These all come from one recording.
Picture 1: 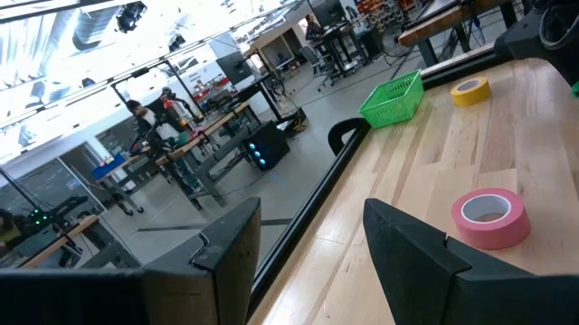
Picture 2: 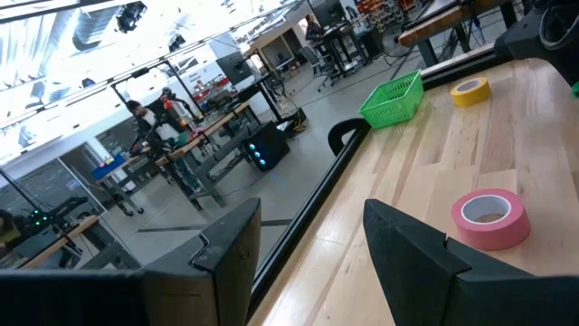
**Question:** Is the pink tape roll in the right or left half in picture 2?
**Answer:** Right

